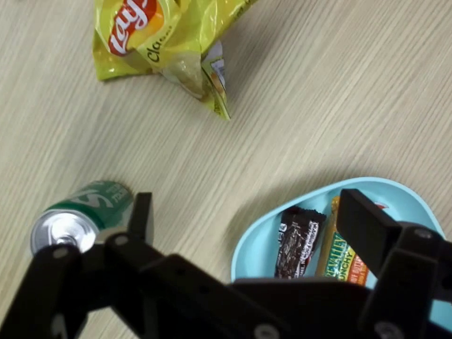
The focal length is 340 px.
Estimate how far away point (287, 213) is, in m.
0.306
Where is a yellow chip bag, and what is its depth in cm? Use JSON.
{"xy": [156, 34], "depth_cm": 25.2}
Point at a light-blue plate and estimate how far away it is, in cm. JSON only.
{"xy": [256, 252], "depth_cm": 33.6}
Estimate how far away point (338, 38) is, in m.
0.308
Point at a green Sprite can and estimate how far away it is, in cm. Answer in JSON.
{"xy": [78, 221], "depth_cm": 23.9}
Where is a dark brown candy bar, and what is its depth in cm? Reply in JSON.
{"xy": [302, 221], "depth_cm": 29.8}
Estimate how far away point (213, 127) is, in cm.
32.7
